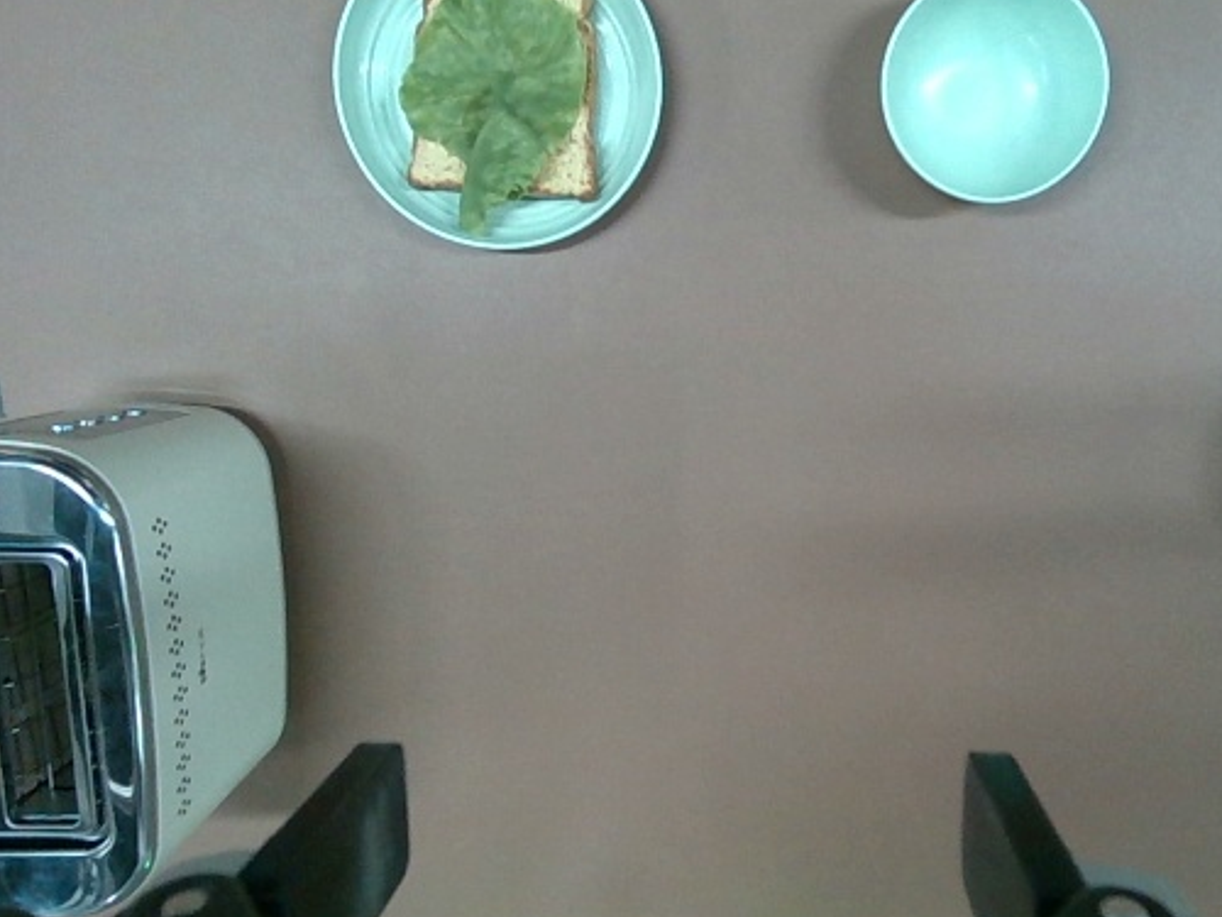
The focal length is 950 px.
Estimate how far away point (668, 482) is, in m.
0.640
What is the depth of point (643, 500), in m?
0.641
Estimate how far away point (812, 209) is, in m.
0.614
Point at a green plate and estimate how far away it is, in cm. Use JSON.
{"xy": [382, 13], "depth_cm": 57.2}
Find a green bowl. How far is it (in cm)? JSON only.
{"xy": [995, 55], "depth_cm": 58.6}
